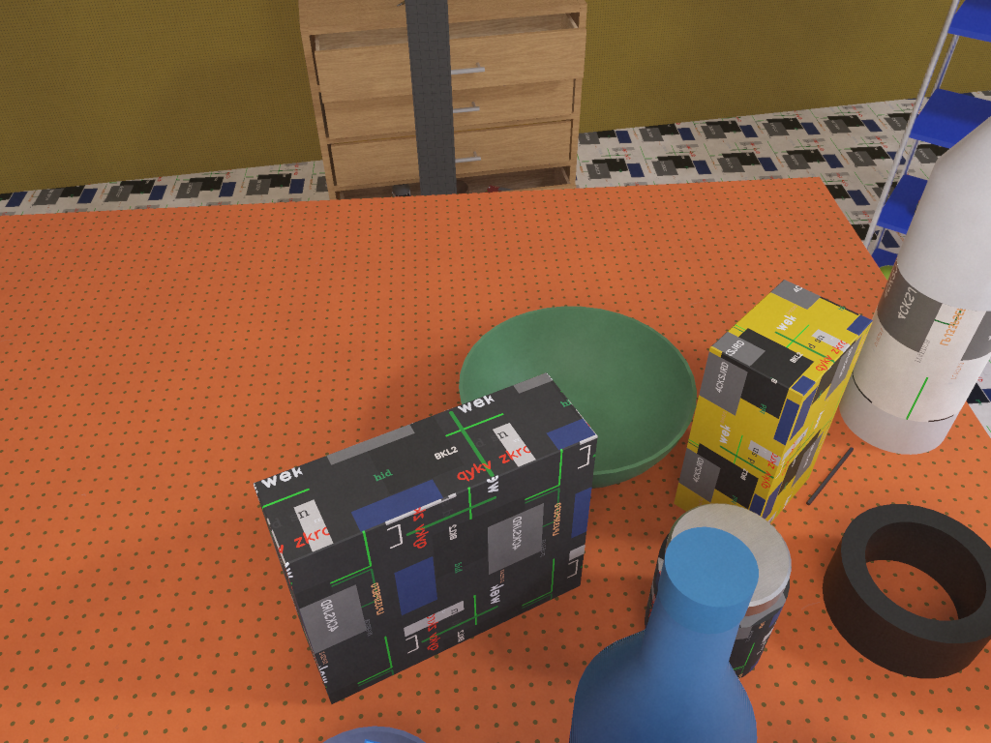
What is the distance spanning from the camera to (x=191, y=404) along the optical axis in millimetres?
739

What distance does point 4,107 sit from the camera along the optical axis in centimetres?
247.6

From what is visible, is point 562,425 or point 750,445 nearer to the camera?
point 562,425

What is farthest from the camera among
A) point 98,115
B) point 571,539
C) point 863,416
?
point 98,115

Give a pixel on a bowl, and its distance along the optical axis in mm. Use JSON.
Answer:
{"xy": [596, 377], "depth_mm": 738}

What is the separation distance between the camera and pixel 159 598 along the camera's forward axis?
0.603 metres

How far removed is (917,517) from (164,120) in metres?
2.556

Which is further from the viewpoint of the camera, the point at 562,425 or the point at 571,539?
the point at 571,539

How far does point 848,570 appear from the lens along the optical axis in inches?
22.02

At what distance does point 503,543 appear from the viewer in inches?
20.40

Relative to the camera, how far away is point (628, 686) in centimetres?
32.0

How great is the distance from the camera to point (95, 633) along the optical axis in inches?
22.98

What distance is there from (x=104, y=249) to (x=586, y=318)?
54.0 cm

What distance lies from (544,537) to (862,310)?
18.39 inches

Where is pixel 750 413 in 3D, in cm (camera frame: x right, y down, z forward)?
(16.6, 2.7, 54.7)

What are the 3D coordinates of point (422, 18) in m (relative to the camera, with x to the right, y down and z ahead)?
(-0.122, -0.589, 1.398)

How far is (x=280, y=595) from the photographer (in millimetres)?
604

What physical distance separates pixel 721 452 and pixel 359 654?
0.914 ft
